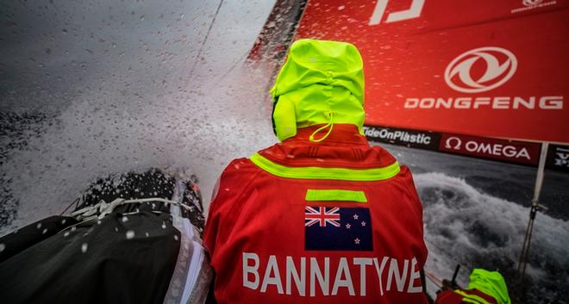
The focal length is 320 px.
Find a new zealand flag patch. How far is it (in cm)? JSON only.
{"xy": [337, 229], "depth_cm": 64.1}
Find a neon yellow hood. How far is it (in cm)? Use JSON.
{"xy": [319, 87], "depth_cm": 79.2}
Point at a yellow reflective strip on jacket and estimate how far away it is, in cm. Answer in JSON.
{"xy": [326, 170], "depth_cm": 68.9}
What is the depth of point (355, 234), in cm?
64.3
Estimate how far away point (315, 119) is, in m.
0.777
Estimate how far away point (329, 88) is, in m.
0.792
